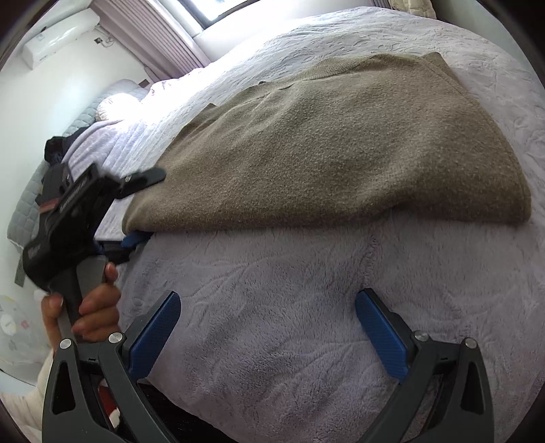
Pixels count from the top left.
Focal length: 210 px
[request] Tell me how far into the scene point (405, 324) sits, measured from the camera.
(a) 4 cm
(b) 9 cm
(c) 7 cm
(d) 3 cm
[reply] c
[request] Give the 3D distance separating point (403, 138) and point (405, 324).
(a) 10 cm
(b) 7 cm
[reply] a
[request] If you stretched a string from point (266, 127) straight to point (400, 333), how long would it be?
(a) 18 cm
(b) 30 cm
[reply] a
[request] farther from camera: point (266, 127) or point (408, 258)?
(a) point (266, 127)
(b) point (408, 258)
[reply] a
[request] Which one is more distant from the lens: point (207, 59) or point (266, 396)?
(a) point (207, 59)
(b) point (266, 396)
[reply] a
